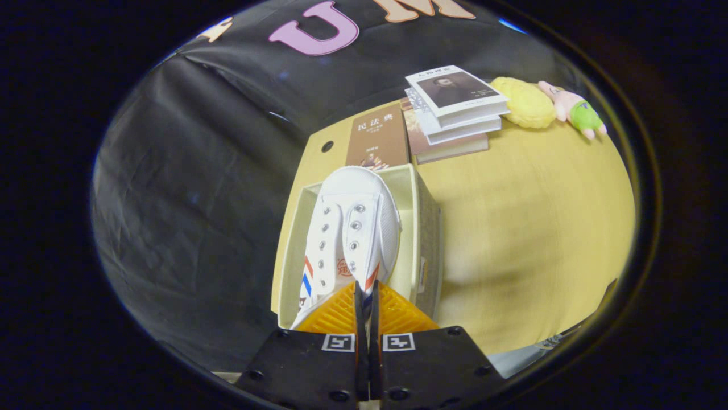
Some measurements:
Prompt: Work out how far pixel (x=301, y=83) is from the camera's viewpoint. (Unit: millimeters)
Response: Looks like 569 mm.

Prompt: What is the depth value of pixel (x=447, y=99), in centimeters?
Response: Looks like 28.0 cm.

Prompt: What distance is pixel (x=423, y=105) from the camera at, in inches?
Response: 14.1 in or so.

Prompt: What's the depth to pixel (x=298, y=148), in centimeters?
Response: 81.4 cm, roughly.

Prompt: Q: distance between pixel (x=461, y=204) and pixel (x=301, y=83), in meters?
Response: I'd say 0.803 m.

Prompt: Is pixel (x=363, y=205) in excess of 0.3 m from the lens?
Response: No

